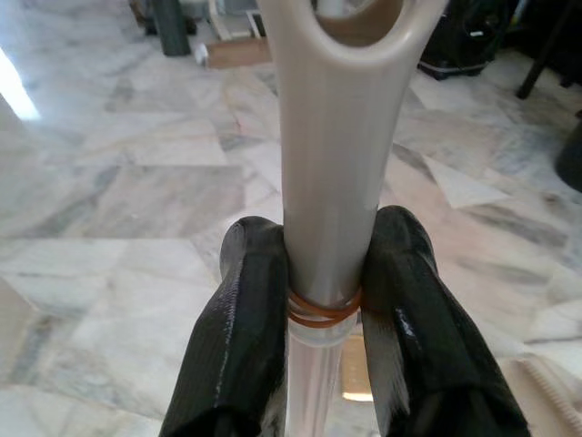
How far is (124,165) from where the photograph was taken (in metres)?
1.22

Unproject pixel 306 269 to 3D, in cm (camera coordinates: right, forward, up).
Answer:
(0.2, 8.5, -1.2)

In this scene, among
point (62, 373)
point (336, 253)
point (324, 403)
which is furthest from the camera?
point (62, 373)

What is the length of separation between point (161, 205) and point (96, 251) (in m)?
0.22

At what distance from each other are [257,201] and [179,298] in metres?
0.37

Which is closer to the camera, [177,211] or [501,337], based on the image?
[501,337]

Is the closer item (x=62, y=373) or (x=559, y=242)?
(x=62, y=373)

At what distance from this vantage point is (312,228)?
76 millimetres

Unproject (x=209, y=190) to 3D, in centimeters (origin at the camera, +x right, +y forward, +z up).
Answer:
(-26.8, 115.5, 8.4)

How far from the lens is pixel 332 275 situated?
85 millimetres

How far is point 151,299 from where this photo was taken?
35.67 inches

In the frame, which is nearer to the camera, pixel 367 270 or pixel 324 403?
pixel 367 270

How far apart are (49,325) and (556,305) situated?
4.054ft

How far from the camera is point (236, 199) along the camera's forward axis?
3.714 ft

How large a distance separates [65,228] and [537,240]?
4.428 feet

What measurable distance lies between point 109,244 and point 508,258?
3.606ft

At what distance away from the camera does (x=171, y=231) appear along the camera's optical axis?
3.427 ft

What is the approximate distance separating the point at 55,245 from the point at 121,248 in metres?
0.18

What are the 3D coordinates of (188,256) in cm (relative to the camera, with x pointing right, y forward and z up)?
(-28.7, 99.3, -10.4)

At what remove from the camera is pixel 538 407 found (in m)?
0.76

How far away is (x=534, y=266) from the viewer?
39.61 inches

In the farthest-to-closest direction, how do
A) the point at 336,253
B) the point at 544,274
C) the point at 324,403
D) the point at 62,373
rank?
the point at 544,274, the point at 62,373, the point at 324,403, the point at 336,253

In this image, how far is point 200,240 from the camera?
3.366ft
